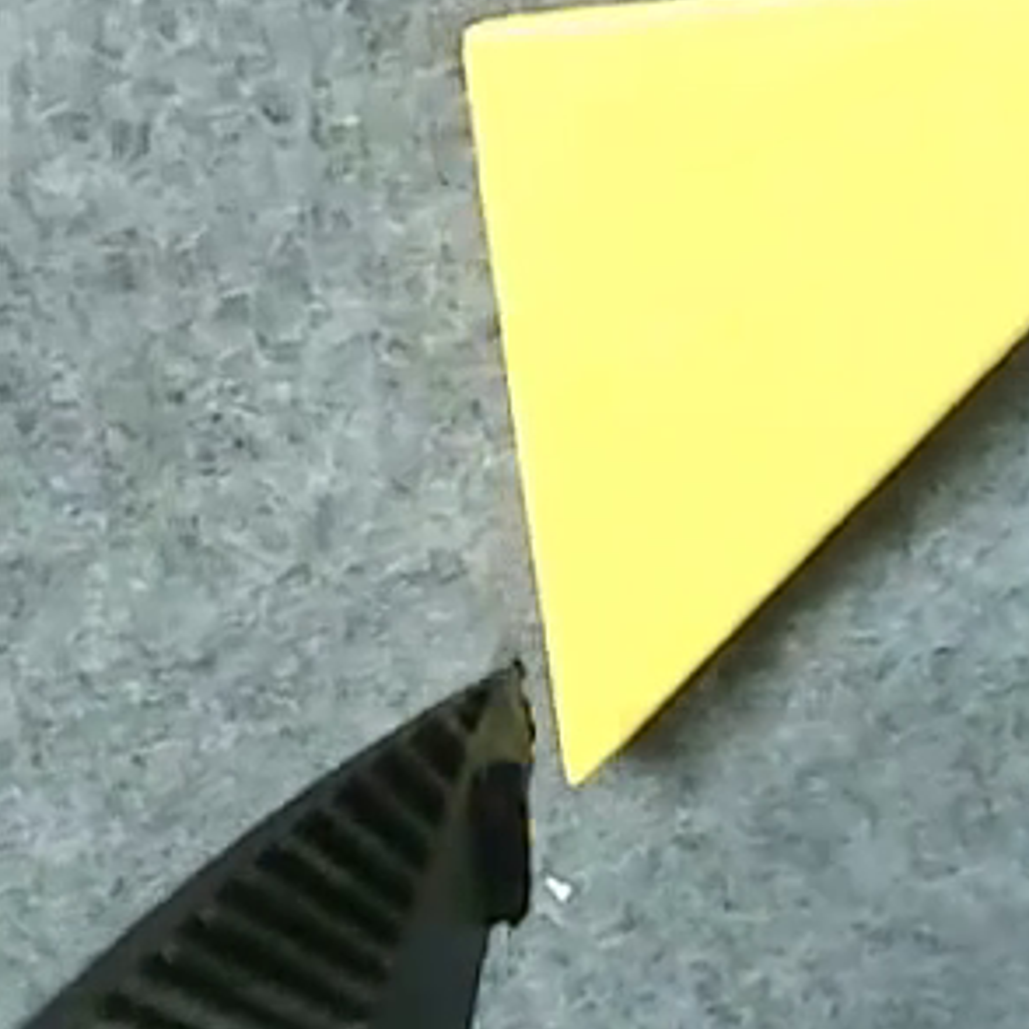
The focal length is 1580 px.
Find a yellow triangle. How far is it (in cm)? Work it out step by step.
Location: (785, 211)
Endpoints: (628, 7), (992, 365)
Size in the image = √((992 − 628)² + (365 − 7)²) = 511 px
True size ≈ 3.9 cm
Depth = focal length × true size ÷ size in the image = 1580 × 3.9 ÷ 511 = 12.1 cm
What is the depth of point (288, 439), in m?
0.143
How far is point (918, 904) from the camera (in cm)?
15.4
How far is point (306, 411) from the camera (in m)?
0.142
